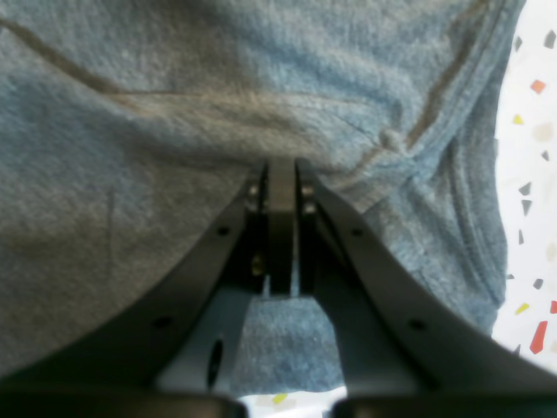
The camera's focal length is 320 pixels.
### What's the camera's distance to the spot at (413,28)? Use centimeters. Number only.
15

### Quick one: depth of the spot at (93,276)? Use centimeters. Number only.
15

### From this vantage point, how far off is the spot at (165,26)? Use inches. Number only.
6

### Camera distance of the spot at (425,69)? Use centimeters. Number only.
16

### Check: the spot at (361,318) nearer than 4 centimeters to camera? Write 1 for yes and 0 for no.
0

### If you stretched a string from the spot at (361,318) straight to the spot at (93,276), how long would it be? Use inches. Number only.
5

